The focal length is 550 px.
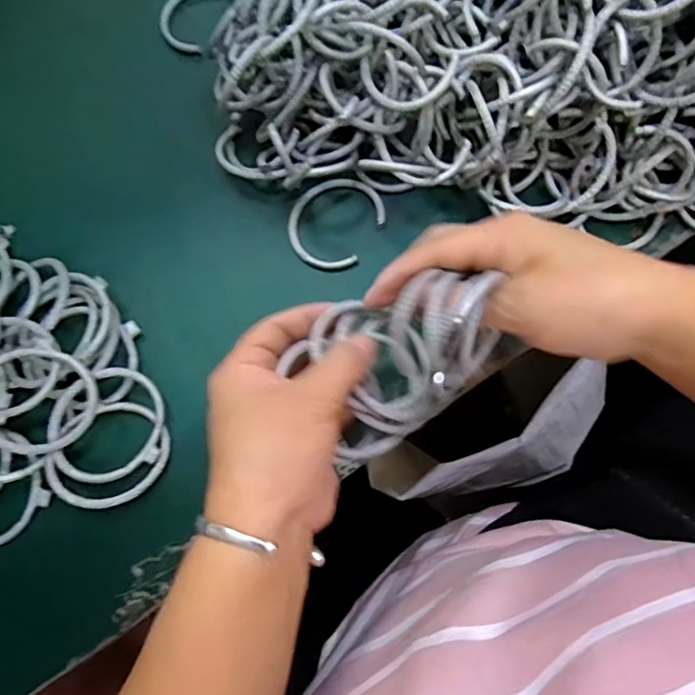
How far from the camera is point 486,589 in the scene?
248 millimetres

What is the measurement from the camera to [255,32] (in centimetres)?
30.9

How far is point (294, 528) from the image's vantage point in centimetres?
23.5

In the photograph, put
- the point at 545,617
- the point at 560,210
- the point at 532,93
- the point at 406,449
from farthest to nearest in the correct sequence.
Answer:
the point at 406,449 > the point at 560,210 > the point at 532,93 > the point at 545,617

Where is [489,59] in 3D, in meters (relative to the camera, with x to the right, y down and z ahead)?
(0.079, -0.159, 0.304)

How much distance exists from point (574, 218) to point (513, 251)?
0.426 feet

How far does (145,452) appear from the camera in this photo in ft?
1.032

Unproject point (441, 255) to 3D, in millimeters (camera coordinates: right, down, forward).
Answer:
(45, -44, 263)

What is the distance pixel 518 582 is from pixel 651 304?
0.441 feet

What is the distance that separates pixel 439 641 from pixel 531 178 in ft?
0.888

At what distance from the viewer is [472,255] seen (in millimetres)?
256

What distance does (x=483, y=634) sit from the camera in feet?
0.738

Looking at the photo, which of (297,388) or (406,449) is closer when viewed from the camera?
(297,388)

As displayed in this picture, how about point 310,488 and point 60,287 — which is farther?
point 60,287

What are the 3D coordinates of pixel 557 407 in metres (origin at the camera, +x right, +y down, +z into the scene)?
(0.163, 0.047, 0.428)

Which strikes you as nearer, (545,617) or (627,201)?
(545,617)

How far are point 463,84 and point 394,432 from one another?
203 mm

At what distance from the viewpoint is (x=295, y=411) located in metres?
0.240

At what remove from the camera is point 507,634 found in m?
0.222

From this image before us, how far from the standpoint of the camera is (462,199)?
35.8 cm

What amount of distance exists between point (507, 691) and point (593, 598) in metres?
0.051

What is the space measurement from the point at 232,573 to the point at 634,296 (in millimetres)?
199

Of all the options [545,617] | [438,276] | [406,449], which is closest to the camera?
[545,617]
